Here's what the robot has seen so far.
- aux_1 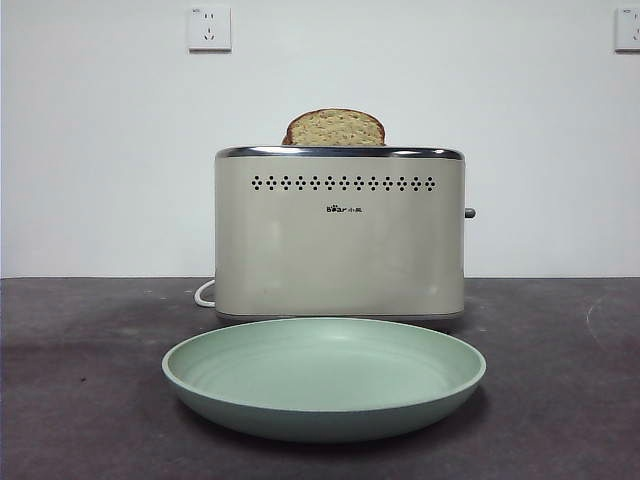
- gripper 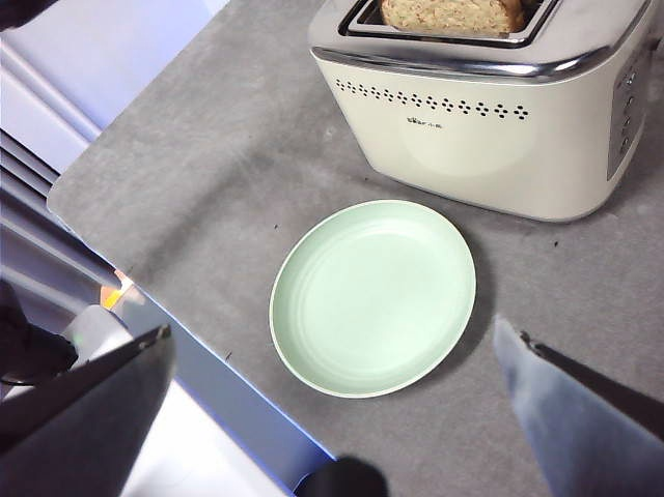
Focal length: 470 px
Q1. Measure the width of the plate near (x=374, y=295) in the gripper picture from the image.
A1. 19.6 cm

